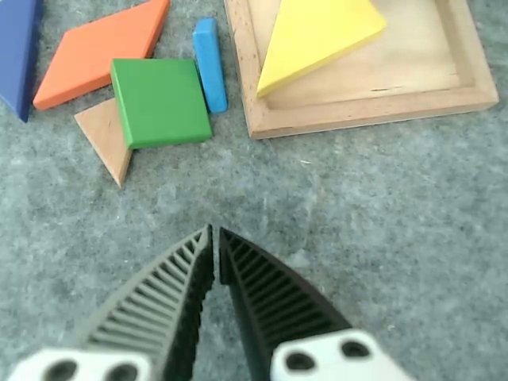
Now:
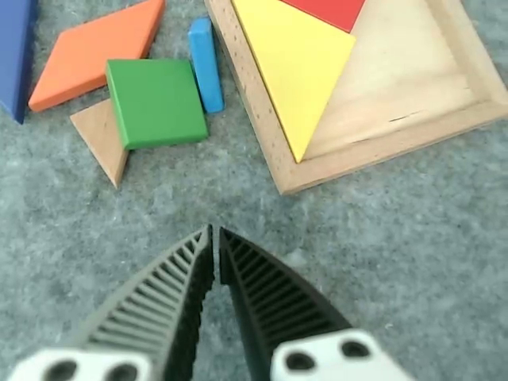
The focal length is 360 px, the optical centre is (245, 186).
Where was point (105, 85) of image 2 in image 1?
[109, 84]
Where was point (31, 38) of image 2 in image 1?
[36, 37]
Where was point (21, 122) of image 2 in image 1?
[26, 120]
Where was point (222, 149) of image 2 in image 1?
[226, 149]
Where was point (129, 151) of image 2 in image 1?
[133, 150]
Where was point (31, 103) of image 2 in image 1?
[35, 101]
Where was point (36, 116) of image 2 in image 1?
[41, 114]
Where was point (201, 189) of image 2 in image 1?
[204, 189]
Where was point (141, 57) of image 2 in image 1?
[146, 57]
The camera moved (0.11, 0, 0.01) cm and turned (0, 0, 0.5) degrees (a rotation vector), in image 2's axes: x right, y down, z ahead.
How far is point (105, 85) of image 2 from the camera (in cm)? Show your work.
In image 1: (109, 84)
Lens distortion: small
Corrected for the turn = (109, 84) rotated by (0, 0, -0.5) degrees = (108, 85)
Disparity in x = 108 - 105 = 3 px, too small to triangulate
Estimated depth ≈ 15.7 cm
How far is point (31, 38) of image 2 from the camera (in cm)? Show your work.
In image 1: (36, 37)
Lens distortion: small
Corrected for the turn = (36, 37) rotated by (0, 0, -0.5) degrees = (35, 39)
Disparity in x = 35 - 31 = 4 px, too small to triangulate
Estimated depth ≈ 15.4 cm
